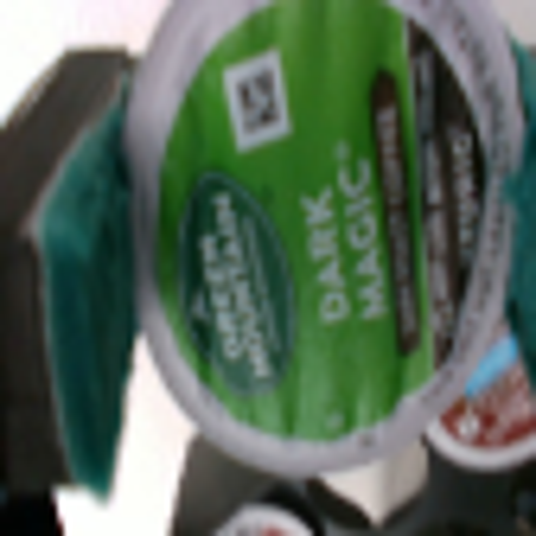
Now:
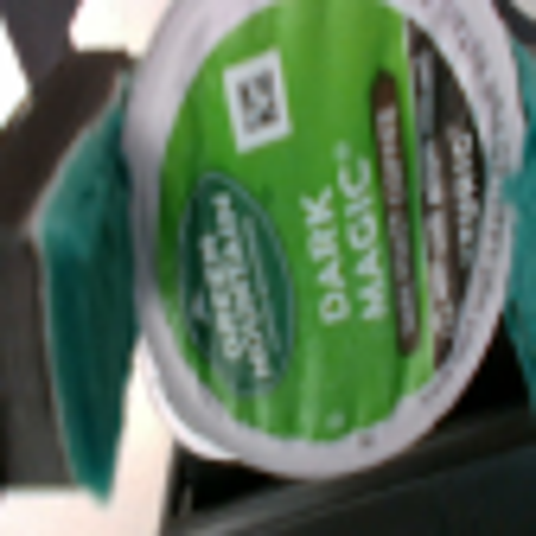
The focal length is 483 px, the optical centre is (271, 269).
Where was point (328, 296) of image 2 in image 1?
moved
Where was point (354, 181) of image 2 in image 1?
moved
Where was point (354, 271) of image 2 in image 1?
moved
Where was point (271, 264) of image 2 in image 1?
moved
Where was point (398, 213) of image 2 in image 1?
moved
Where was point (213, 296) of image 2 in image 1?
moved
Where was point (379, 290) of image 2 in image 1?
moved
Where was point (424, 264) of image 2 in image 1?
moved
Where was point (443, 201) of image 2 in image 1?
moved
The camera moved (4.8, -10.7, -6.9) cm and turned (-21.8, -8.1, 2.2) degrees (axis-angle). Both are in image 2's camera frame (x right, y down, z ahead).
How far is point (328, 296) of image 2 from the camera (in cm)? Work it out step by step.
In image 1: it moved, so can't triangulate
Depth by eye ≈ 10.1 cm
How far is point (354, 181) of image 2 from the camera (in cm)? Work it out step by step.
In image 1: it moved, so can't triangulate
Depth by eye ≈ 9.4 cm
